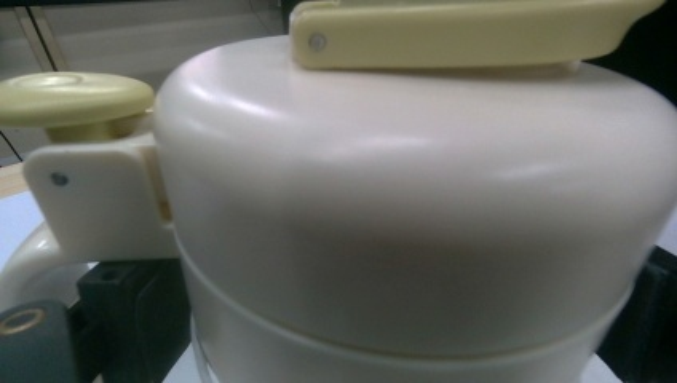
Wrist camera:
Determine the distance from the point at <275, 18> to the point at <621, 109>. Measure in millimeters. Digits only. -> 1572
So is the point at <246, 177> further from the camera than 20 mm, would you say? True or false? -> true
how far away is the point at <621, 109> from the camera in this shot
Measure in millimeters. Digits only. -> 50
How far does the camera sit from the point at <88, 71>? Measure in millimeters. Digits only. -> 1152
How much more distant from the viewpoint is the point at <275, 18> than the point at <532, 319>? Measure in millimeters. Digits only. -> 1373
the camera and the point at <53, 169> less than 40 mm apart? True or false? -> false
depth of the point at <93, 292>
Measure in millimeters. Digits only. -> 61
